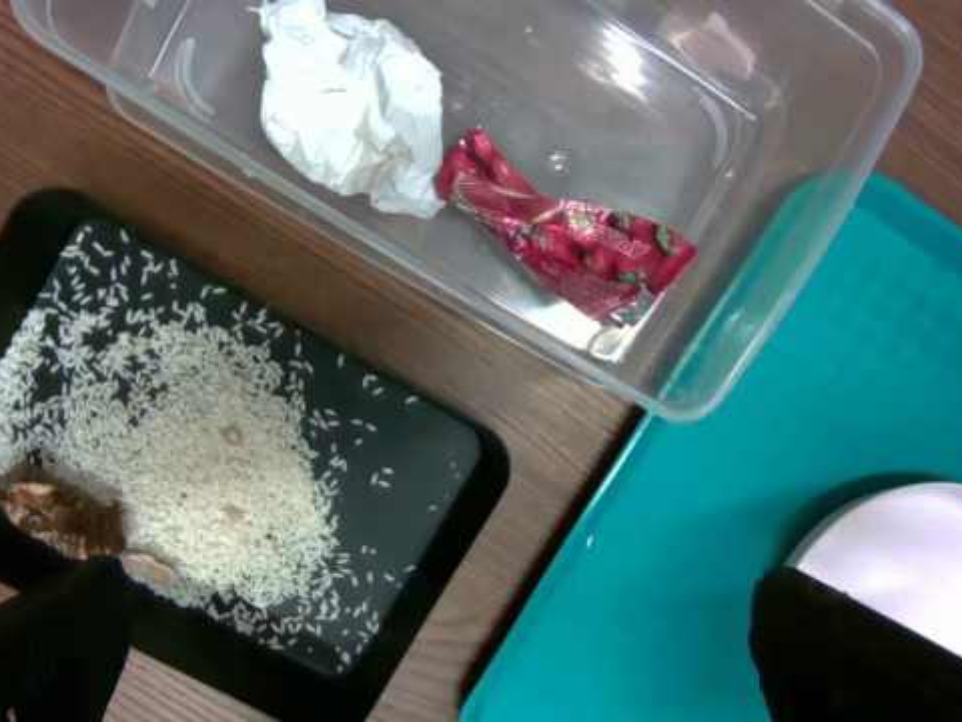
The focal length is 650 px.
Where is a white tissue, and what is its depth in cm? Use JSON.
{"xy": [351, 99], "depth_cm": 30.4}
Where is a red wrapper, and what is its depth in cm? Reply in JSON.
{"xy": [600, 253], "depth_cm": 30.8}
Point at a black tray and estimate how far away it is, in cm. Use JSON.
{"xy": [417, 522], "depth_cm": 36.6}
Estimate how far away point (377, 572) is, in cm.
36.7
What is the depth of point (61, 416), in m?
0.346
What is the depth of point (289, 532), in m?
0.359
